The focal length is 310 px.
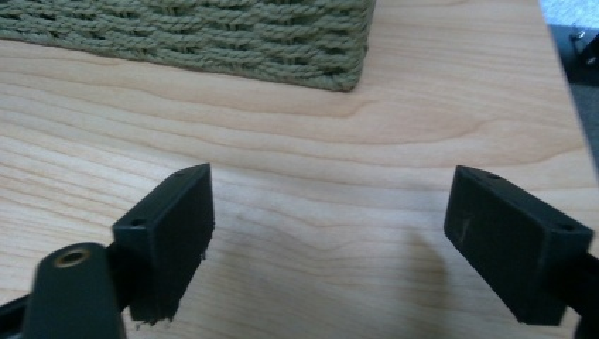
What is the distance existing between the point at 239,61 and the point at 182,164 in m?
0.055

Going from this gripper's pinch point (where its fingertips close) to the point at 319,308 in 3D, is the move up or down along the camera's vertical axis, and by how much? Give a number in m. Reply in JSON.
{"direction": "down", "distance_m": 0.038}

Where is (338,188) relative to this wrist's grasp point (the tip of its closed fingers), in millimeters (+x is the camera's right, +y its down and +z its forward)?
(7, 1, 8)

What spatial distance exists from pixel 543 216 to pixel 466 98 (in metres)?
0.096

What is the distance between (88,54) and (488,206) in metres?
0.201

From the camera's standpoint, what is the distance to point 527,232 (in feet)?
0.209

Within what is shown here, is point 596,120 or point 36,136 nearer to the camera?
point 36,136

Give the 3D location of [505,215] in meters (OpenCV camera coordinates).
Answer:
(0.047, 0.011, 0.070)

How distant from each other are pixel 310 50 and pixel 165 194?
8.7 centimetres

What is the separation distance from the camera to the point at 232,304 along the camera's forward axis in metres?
0.099

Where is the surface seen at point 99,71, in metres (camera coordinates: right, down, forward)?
(-0.105, -0.052, 0.160)

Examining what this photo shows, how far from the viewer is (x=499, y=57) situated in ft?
0.519

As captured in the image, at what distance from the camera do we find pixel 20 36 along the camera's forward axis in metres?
0.171

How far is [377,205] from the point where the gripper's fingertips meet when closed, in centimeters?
2.2

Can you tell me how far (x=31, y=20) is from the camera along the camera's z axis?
158 millimetres

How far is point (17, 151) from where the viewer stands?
13.4 cm

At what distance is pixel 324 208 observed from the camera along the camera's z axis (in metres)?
0.116

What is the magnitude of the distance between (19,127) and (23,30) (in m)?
0.065

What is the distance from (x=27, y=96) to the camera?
0.152 meters

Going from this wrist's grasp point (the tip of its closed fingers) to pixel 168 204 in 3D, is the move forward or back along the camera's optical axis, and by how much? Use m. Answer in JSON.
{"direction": "back", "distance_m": 0.041}

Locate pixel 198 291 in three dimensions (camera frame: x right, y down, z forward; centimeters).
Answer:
(-3.3, 4.1, 10.1)

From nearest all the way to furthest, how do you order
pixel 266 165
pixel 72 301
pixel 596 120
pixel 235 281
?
pixel 72 301, pixel 235 281, pixel 266 165, pixel 596 120

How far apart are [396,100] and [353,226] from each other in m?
0.067

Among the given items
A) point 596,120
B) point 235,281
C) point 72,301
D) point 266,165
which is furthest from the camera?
point 596,120

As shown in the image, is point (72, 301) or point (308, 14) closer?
point (72, 301)

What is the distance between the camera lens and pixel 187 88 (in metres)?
0.152

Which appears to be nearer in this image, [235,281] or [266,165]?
[235,281]
